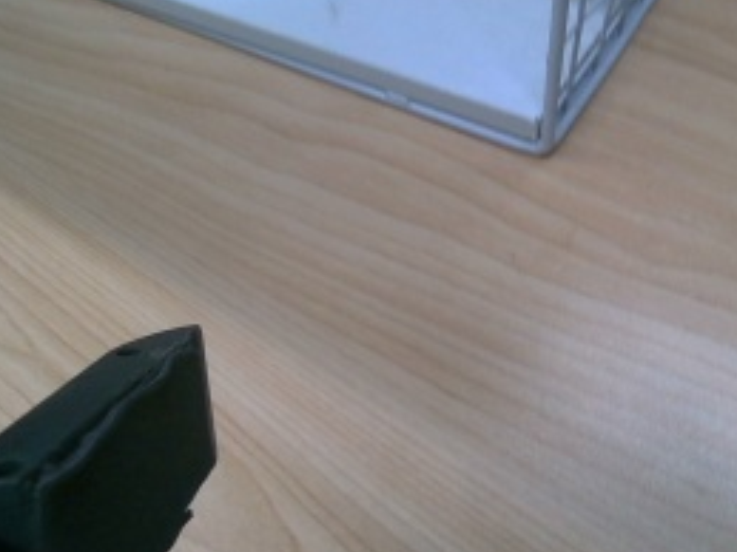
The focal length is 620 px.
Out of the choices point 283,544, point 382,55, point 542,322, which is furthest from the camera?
point 382,55

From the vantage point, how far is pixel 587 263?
0.182 metres

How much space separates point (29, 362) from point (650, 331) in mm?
183

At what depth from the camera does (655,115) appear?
8.26 inches

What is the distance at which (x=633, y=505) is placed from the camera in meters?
0.145

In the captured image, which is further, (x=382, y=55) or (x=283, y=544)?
(x=382, y=55)

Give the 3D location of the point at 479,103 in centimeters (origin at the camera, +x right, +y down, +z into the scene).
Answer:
(4.1, -6.3, 22.4)

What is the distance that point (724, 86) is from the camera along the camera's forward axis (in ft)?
0.696

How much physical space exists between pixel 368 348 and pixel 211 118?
0.394 feet

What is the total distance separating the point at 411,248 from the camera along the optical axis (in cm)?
19.5

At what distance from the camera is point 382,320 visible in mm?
183

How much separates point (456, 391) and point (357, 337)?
0.110ft

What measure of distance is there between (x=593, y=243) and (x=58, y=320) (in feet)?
0.552

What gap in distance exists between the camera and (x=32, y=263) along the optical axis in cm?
22.2

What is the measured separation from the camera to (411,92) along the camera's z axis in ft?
0.783

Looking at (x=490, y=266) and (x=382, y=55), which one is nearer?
(x=490, y=266)

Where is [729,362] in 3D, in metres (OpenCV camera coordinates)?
(0.099, 0.024, 0.157)

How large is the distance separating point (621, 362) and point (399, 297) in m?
0.067

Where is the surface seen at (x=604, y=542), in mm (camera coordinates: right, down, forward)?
(57, 65, 142)

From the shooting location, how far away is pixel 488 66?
235 mm

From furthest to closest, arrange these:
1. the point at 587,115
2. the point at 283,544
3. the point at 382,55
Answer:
the point at 382,55, the point at 587,115, the point at 283,544

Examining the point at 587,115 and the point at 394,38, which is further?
the point at 394,38

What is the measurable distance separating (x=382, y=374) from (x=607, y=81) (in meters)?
0.143
